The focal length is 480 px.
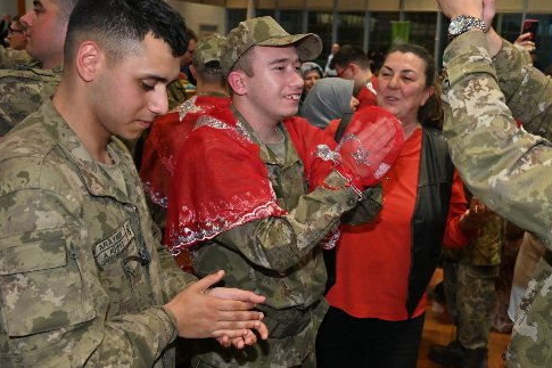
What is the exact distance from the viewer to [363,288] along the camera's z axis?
6.99 ft

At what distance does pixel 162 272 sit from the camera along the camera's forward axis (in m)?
1.54

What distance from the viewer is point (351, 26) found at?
12.0 metres

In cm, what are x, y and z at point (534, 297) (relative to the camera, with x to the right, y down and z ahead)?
(69, 30, 124)

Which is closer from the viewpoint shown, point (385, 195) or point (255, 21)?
point (255, 21)

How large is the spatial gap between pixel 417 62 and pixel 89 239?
68.9 inches

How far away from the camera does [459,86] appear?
1018 mm

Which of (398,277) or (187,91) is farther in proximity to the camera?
(187,91)

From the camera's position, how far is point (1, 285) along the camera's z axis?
3.31 feet

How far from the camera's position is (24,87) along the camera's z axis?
173cm

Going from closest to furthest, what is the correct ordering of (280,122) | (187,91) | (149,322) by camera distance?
(149,322), (280,122), (187,91)

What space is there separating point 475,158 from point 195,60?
226cm

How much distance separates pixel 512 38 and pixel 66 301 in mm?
10648

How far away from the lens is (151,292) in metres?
1.39

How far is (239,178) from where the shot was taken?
1.49m

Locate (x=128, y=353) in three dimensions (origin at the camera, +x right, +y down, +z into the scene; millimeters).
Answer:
(-315, 365, 1124)

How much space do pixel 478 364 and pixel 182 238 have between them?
219 cm

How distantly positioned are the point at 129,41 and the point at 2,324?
67cm

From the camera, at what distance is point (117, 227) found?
49.7 inches

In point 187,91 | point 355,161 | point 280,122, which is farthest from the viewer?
point 187,91

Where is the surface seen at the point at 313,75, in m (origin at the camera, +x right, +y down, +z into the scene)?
(0.48, -1.38, 6.08)

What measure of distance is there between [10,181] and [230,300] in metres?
0.57

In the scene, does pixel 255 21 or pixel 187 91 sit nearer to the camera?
pixel 255 21
